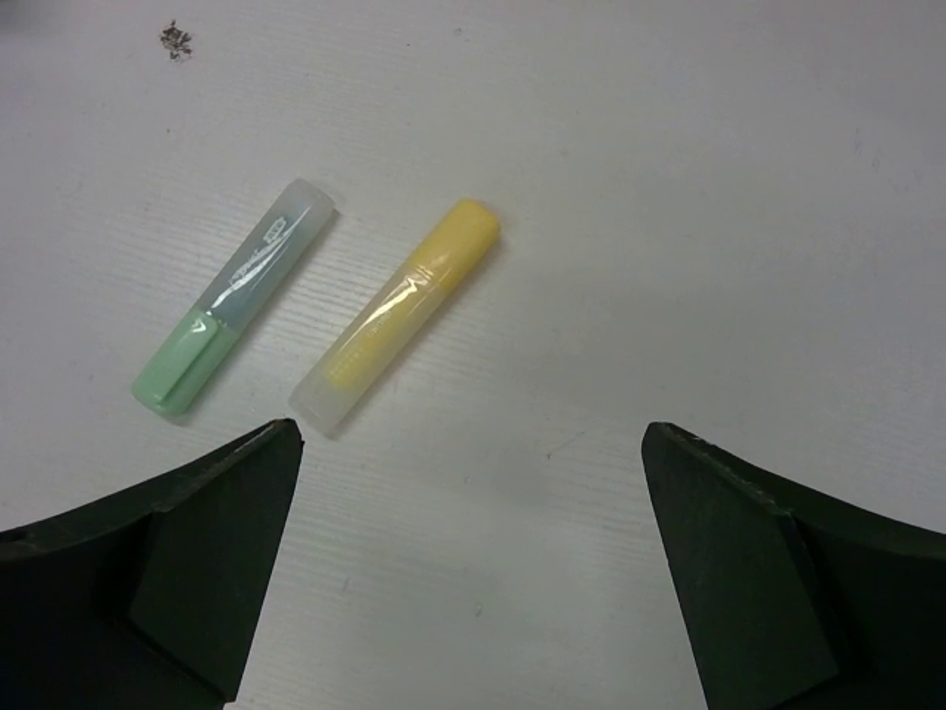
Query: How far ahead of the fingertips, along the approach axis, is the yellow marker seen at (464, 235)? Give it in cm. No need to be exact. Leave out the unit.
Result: 12
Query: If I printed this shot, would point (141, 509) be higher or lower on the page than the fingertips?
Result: lower
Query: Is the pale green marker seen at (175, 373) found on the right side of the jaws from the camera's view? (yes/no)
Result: no
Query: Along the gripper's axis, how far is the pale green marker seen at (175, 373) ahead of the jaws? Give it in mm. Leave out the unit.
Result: 65
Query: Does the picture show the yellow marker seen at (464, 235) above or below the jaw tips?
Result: above
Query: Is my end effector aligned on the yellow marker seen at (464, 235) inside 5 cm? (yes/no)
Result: yes
